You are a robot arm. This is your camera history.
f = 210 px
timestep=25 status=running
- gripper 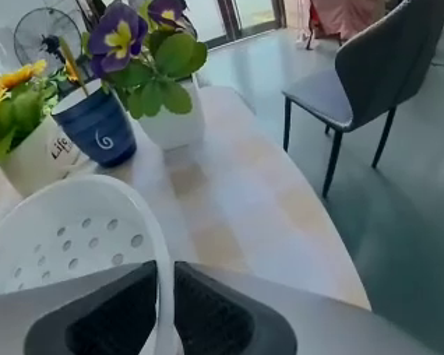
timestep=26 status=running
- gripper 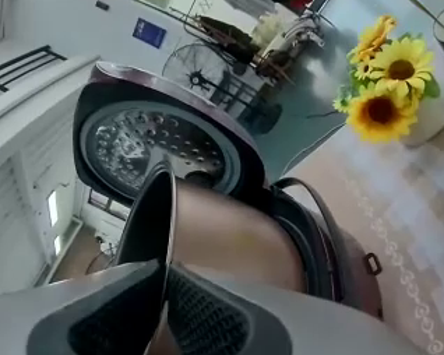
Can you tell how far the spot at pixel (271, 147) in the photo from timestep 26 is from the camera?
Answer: 233.2 centimetres.
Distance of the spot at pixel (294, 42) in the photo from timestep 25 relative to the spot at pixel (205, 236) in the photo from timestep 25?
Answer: The distance is about 283.9 centimetres.
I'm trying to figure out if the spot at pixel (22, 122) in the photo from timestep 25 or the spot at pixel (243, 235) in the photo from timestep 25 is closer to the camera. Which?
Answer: The spot at pixel (243, 235) in the photo from timestep 25 is in front.
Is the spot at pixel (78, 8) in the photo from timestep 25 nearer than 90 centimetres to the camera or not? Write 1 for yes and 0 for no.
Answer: 0
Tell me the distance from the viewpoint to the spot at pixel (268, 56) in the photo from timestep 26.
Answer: I'd say 249.0 centimetres.
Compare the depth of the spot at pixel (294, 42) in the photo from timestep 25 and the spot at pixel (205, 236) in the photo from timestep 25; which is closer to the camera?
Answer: The spot at pixel (205, 236) in the photo from timestep 25 is closer to the camera.
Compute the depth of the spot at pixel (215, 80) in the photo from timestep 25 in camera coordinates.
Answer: 206.7 centimetres.
